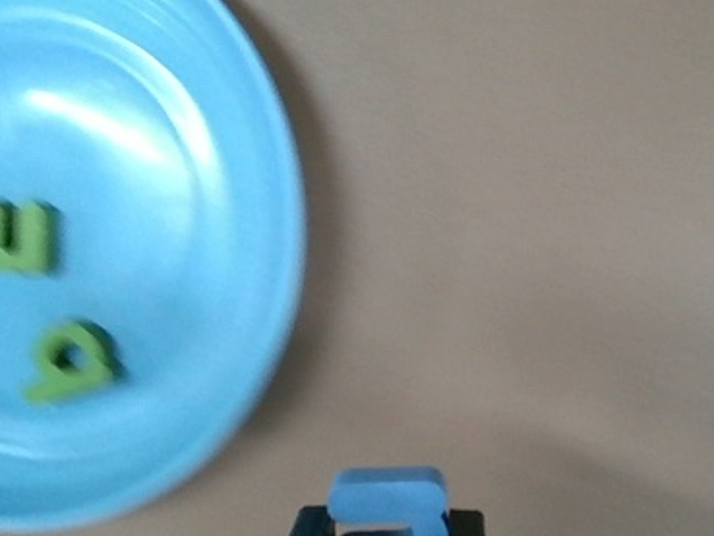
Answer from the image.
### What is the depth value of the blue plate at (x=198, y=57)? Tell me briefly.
It's about 0.244m away.

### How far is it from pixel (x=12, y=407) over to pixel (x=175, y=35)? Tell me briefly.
Best guess: 0.138m.

